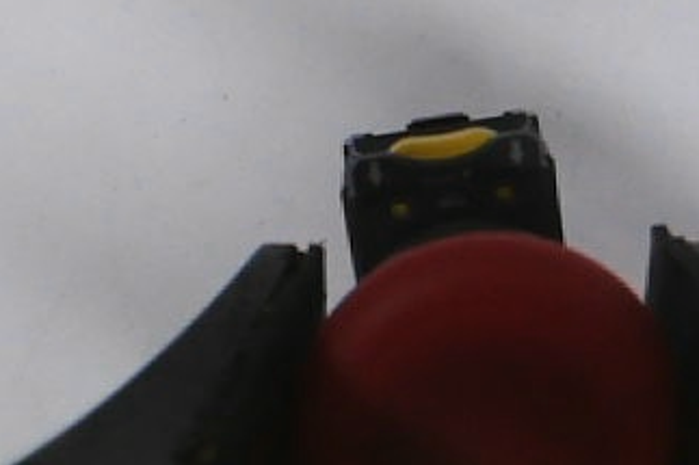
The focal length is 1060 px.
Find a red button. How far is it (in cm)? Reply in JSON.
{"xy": [488, 418], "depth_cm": 10.2}
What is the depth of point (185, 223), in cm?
22.7
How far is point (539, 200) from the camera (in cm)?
13.5
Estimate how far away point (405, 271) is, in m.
0.106
